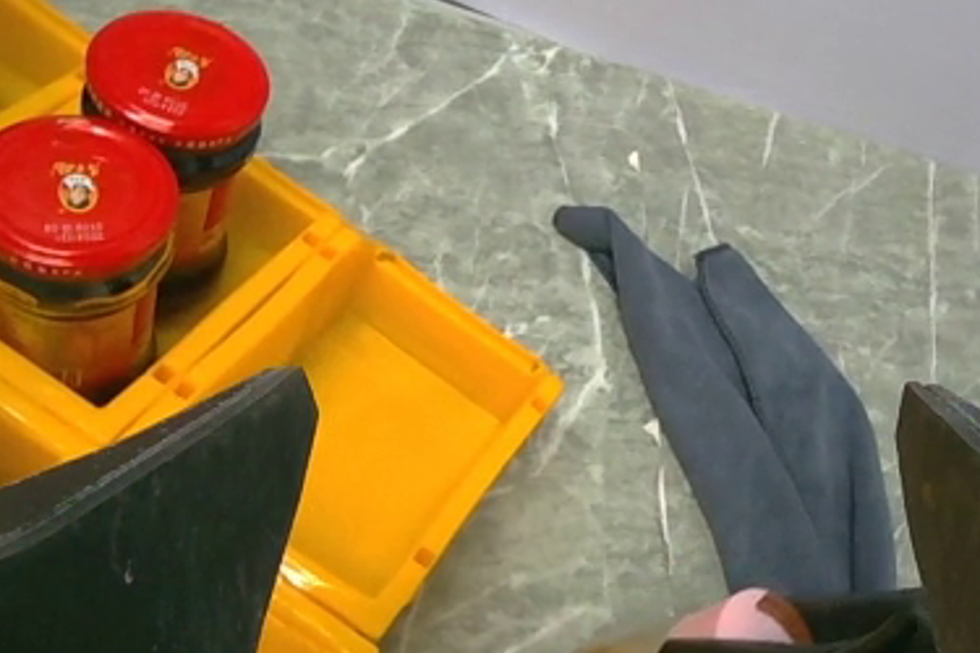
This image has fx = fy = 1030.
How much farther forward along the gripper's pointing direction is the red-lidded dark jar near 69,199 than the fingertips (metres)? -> 0.153 meters or so.
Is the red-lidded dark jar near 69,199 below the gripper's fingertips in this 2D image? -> No.
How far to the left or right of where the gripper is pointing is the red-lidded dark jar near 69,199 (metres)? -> 0.189 meters left to line up with the red-lidded dark jar near 69,199.
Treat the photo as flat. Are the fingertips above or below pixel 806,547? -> The fingertips appear above pixel 806,547 in the photo.
